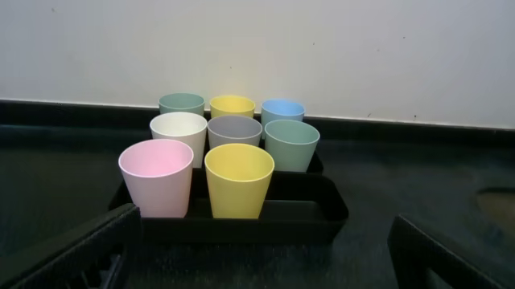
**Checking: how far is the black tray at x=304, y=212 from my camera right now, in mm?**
Somewhere near 345 mm.

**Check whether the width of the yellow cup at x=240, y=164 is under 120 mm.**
Yes

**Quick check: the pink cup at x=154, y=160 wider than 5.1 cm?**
Yes

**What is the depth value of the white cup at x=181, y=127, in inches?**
Approximately 14.7 in.

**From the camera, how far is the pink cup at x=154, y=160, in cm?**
Depth: 30.1 cm.

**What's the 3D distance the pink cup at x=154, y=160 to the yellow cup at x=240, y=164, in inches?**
Just about 3.9 in.

